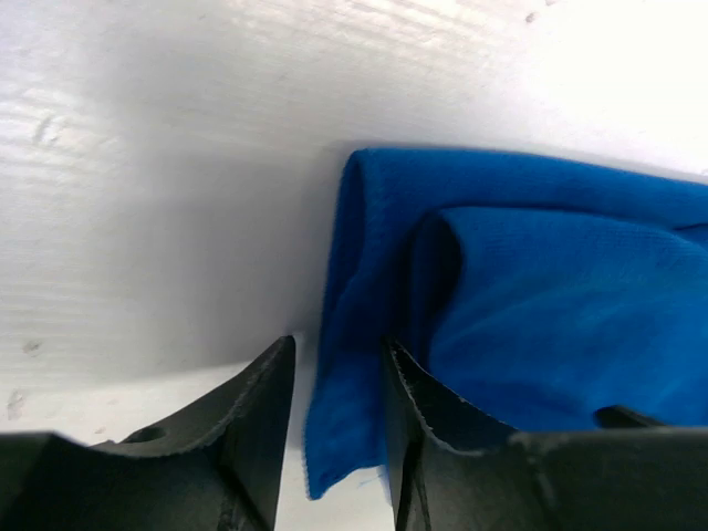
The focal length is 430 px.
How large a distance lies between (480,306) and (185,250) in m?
0.10

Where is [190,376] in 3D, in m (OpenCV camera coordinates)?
(-0.057, 0.036, 0.143)

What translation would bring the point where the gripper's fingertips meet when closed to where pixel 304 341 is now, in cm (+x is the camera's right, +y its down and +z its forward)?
(-1.2, 0.1, 0.4)

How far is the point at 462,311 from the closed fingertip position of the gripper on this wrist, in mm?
46

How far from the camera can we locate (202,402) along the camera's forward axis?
0.293 feet

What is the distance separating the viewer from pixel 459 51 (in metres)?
0.12

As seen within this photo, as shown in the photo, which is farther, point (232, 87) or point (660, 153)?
point (660, 153)

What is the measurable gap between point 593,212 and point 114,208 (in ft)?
0.50

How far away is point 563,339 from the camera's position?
0.18 metres

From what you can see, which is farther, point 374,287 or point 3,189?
point 374,287

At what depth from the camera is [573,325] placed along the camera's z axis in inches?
7.06

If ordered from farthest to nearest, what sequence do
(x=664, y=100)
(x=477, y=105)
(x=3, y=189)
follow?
1. (x=664, y=100)
2. (x=477, y=105)
3. (x=3, y=189)

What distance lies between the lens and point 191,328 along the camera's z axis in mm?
133

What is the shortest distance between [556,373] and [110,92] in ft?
0.64

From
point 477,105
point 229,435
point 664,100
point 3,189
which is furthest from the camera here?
point 664,100

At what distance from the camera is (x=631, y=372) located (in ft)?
0.70

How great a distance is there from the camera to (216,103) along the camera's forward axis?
0.10m

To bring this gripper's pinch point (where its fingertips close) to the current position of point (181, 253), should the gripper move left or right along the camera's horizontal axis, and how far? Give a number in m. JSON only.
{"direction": "left", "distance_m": 0.041}

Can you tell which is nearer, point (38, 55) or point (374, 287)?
point (38, 55)

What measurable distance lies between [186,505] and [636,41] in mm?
168

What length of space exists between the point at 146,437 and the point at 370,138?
0.294ft

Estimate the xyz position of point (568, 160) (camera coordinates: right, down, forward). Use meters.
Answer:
(0.069, -0.036, 0.142)

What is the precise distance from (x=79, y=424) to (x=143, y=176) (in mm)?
88

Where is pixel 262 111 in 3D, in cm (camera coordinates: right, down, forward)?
(-2.4, -3.9, 10.7)

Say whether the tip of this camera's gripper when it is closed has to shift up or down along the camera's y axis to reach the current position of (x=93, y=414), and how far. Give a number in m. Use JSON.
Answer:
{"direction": "down", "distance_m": 0.022}

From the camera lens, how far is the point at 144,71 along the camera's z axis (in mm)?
94

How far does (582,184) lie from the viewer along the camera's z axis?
144 mm
